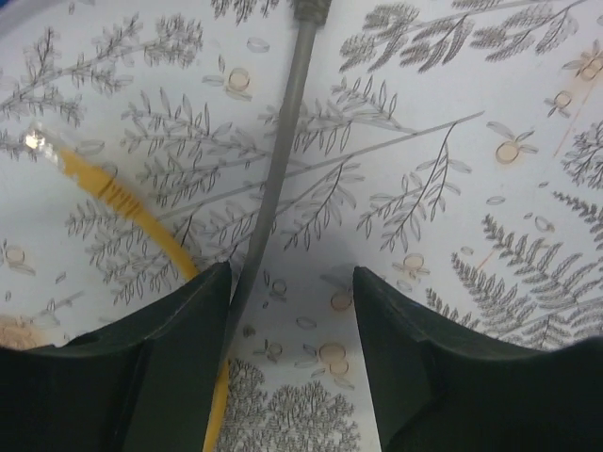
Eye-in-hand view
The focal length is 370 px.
Seen from the camera, the spot at 411,317 lies at a depth of 9 centimeters.
The segment joining the spot at 341,124 and the spot at 70,310 has a length of 14 centimeters.
The spot at 267,73 appears at a camera distance of 14 centimeters.
The real-world distance between the spot at 161,267 and the spot at 267,73 is approximately 9 centimeters.
Relative to the camera, the spot at 317,278 sits at a depth of 15 centimeters.
From the viewpoint of this photo, the spot at 341,124 is 14 centimeters away.
The camera sees the spot at 70,310 at a depth of 16 centimeters.
